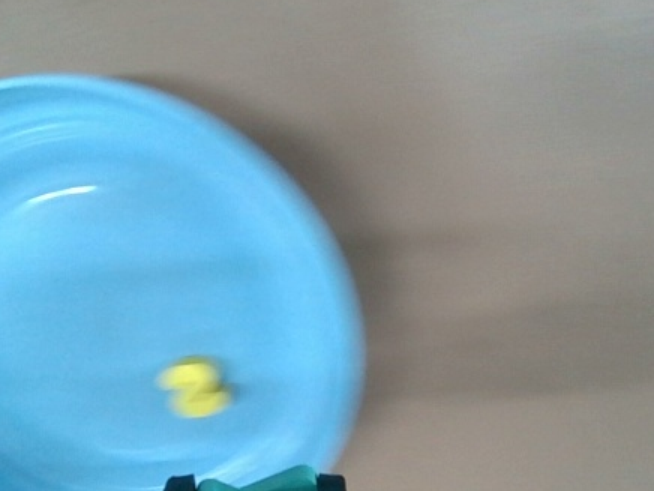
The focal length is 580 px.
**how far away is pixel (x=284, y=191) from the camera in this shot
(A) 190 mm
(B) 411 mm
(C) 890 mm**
A

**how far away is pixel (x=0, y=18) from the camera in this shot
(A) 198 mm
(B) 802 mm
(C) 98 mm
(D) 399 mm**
A

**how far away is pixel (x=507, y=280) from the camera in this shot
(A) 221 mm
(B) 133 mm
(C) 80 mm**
A

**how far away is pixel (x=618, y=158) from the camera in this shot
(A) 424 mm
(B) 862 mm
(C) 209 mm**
C

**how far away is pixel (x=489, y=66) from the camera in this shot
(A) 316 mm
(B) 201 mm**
B

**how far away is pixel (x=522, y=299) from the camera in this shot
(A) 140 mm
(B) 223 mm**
B

